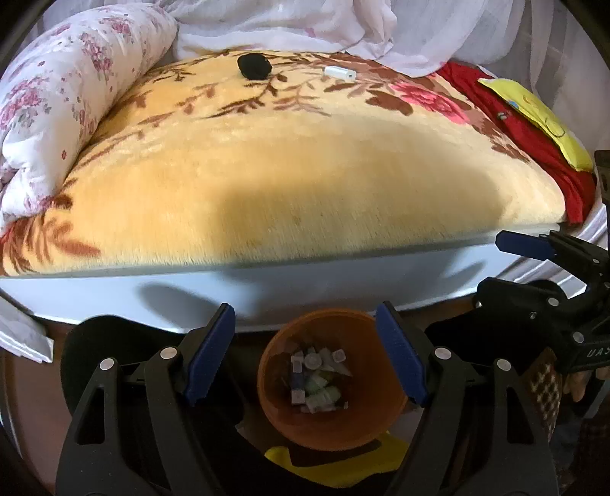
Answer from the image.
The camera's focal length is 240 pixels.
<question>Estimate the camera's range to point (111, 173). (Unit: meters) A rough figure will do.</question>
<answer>0.16</answer>
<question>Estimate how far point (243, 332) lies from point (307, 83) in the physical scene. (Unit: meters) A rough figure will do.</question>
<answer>0.55</answer>
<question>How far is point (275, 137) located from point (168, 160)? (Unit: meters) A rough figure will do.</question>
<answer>0.10</answer>
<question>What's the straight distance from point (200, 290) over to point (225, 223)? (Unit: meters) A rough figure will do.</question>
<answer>0.19</answer>
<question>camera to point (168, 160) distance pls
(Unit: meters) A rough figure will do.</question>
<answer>0.17</answer>
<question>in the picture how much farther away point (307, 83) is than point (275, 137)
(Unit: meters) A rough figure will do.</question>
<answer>0.14</answer>
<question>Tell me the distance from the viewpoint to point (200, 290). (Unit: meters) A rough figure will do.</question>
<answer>0.31</answer>
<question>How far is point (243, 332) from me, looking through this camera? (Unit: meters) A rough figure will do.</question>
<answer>0.53</answer>
